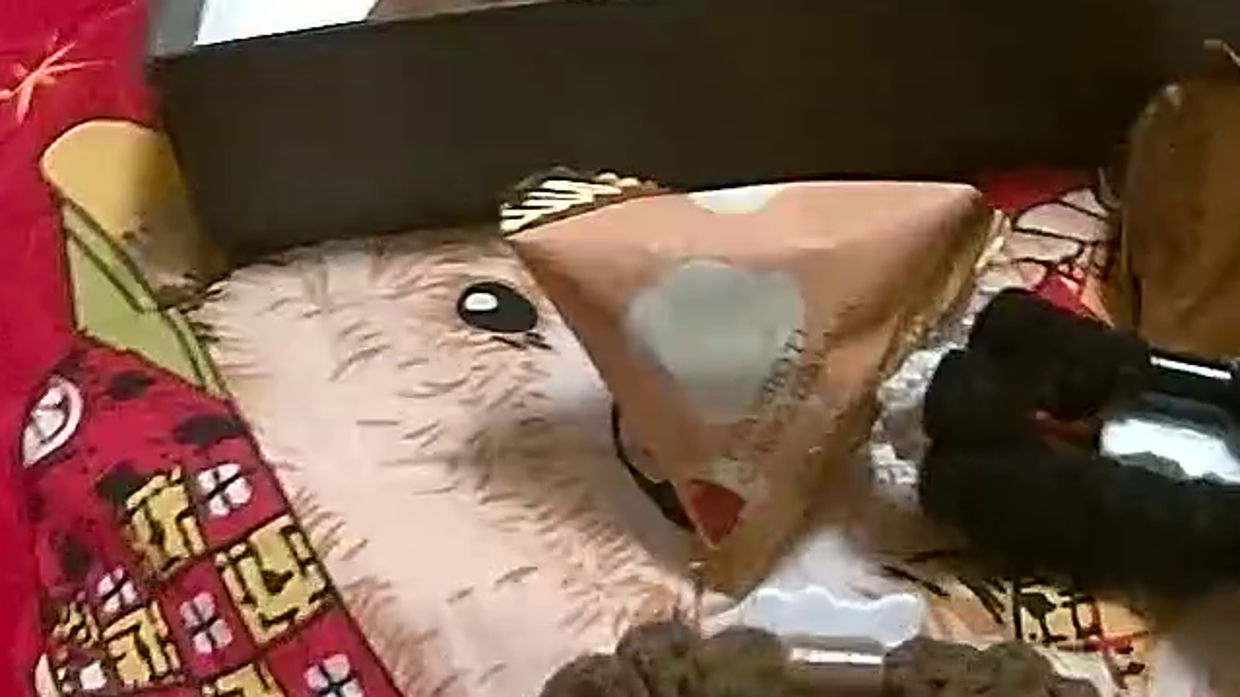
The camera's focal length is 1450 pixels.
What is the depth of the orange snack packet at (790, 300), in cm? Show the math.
Real size ≈ 5.4 cm
Edge pixels: (616, 401), (977, 193)
Size in pixels = √((977 − 616)² + (401 − 193)²) = 417 px
Depth = focal length × real size ÷ size in pixels = 1450 × 5.4 ÷ 417 = 18.8 cm
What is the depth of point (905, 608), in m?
0.179
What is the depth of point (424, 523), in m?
0.192
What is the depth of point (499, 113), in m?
0.216
